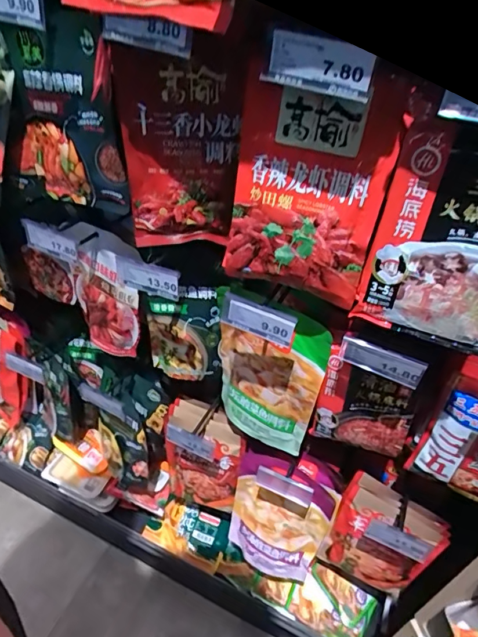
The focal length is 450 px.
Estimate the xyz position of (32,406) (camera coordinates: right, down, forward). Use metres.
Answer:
(-0.545, 0.234, 1.185)

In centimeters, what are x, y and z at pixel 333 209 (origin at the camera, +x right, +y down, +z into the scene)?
(10.4, -11.9, 49.2)

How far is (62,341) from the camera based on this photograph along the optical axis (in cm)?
113.2

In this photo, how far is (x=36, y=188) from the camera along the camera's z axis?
2.264ft

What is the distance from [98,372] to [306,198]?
0.810 meters

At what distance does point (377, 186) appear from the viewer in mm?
481

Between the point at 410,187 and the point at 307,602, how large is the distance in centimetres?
94.9

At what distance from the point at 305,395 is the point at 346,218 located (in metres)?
0.306

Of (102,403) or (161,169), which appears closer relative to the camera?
(161,169)

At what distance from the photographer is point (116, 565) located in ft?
3.845

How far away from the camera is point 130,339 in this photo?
84.9 cm

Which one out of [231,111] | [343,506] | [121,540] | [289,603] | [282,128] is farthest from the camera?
[121,540]

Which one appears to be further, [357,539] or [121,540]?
[121,540]

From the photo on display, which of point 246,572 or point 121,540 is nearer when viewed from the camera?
point 246,572

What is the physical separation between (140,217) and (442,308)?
40.4 centimetres

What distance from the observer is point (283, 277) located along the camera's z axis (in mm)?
549

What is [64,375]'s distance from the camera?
1.016m

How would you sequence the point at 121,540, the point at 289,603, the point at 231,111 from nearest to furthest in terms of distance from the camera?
the point at 231,111, the point at 289,603, the point at 121,540

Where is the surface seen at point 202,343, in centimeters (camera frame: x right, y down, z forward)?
(-6.6, 4.5, 81.1)

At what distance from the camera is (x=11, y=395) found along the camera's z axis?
1110 millimetres

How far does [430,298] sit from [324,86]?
0.235 m

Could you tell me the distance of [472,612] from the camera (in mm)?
567

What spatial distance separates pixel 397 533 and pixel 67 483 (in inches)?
30.56
